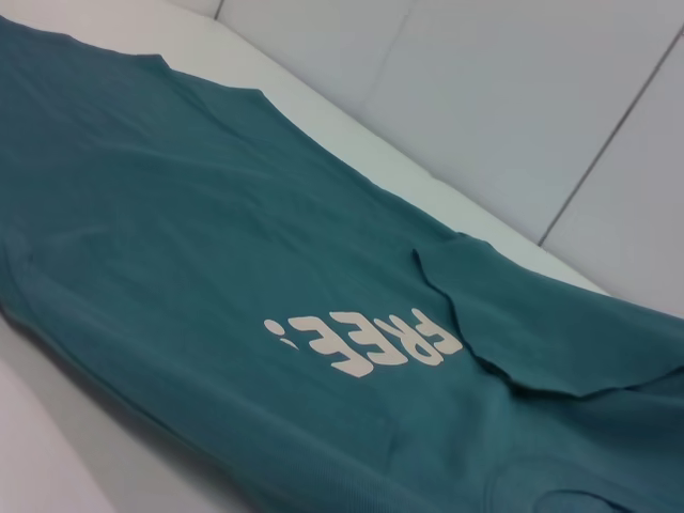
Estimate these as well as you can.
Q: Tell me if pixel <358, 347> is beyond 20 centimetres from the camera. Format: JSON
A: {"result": true}
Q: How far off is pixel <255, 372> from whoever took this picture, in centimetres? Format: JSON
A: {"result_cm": 32.2}
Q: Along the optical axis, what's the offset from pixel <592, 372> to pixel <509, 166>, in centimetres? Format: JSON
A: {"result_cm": 43.9}
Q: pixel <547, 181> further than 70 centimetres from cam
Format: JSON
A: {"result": true}
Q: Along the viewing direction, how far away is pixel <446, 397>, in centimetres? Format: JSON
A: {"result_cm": 39.1}
